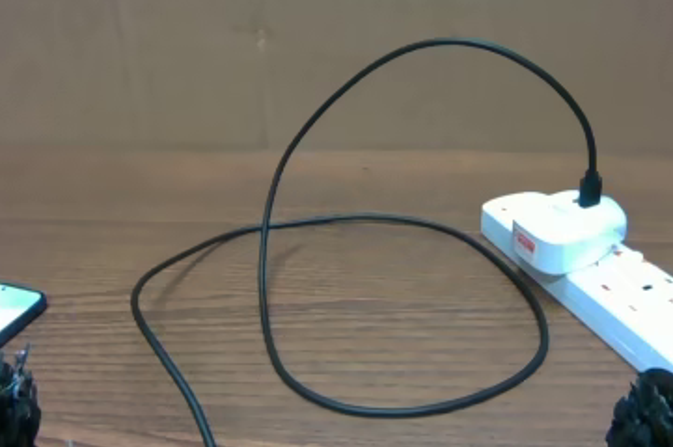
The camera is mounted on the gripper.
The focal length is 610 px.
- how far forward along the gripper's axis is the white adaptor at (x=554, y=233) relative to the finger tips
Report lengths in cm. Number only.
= 25.6
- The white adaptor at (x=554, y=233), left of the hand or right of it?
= right
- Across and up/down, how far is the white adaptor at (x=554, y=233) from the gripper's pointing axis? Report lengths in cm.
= 13.2 to the right and 11.7 down
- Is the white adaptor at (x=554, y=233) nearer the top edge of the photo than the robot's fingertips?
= yes
